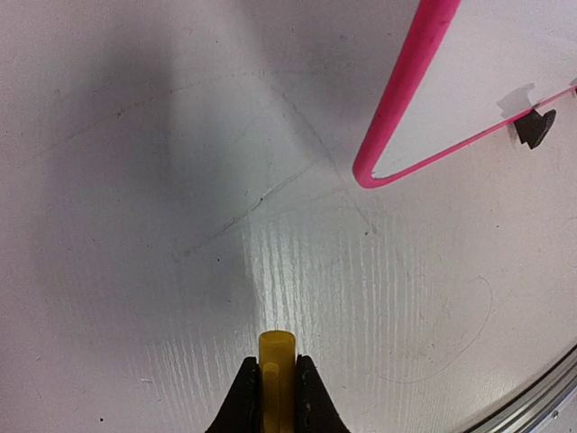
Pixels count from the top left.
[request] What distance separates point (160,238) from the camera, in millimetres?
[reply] 126mm
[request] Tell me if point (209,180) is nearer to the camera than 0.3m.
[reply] yes
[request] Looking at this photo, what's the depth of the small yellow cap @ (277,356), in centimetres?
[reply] 8.1cm
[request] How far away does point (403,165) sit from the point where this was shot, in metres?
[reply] 0.117m
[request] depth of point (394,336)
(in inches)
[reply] 6.2in
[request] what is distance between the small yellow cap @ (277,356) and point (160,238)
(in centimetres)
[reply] 7.4cm
